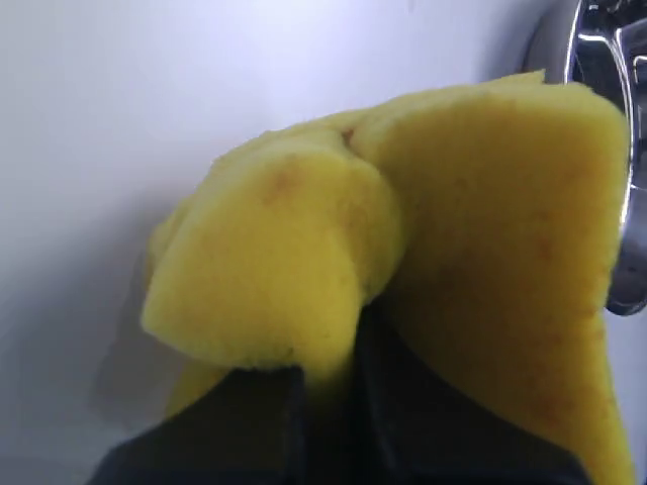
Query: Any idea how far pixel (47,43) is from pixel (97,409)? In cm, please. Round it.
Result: Around 10 cm, point to point.
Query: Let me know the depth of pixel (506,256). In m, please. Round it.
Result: That's 0.10 m.
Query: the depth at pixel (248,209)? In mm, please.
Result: 90 mm, roughly.
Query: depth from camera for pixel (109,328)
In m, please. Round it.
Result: Pixel (109,328) sits about 0.15 m away.
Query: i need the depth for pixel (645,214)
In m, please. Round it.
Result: The depth is 0.42 m.
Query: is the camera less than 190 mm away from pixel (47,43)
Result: Yes.
